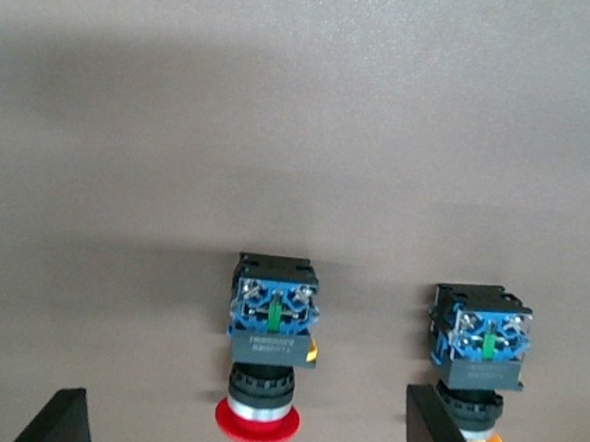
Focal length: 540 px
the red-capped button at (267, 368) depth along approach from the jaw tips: 0.063 metres
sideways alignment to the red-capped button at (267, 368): 0.005 metres to the right
